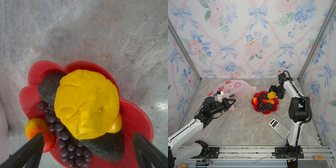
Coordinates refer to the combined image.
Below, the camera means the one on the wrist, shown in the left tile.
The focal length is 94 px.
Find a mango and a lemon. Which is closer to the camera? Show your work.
Mango: pixel (35, 126), depth: about 19.5 cm
Lemon: pixel (86, 104), depth: about 8.0 cm
Depths: 8.0 < 19.5
Closer: lemon
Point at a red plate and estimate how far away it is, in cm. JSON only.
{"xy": [135, 116], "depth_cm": 13.5}
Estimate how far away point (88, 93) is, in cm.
8.0
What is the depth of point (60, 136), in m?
0.200
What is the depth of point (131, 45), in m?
0.137
